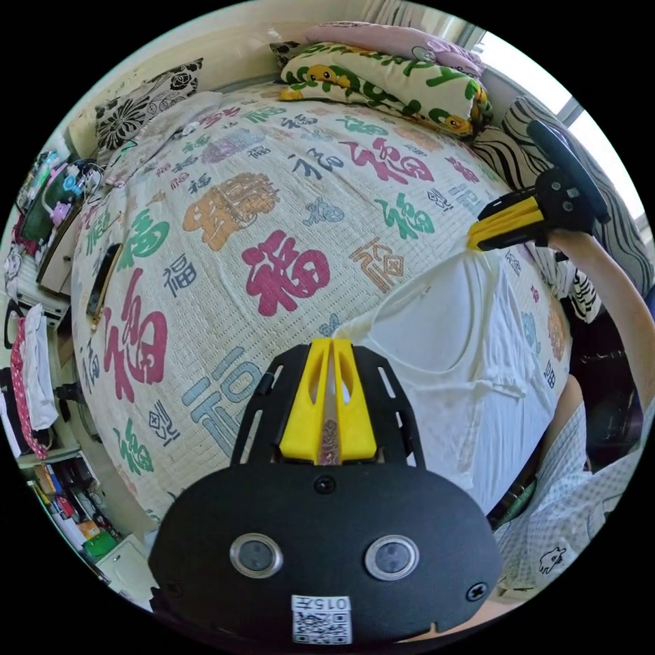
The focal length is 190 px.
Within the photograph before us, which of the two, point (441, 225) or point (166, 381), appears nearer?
point (166, 381)

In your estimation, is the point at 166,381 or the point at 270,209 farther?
the point at 270,209

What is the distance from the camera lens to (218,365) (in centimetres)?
29.1

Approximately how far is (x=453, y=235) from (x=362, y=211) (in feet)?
0.77

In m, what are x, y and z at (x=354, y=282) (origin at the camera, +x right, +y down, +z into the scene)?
(0.040, -0.090, 0.335)

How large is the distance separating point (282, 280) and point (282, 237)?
3.68 inches

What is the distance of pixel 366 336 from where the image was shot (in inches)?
12.80

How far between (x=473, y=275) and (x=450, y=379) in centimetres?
25.2

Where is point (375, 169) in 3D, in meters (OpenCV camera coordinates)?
(0.116, -0.435, 0.392)

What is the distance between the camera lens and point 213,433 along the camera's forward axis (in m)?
0.27

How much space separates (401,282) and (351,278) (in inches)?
3.87

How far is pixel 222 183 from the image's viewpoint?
0.35 meters

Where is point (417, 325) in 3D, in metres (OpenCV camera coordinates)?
(0.160, -0.015, 0.341)

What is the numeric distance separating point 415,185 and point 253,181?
42.0cm

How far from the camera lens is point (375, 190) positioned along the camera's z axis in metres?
0.37

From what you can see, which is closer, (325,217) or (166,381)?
(166,381)

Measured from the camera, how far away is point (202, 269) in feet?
1.03

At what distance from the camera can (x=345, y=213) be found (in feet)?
1.17

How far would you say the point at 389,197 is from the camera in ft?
1.22

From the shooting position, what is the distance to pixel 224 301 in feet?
1.00

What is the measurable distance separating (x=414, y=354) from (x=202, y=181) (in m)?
0.69
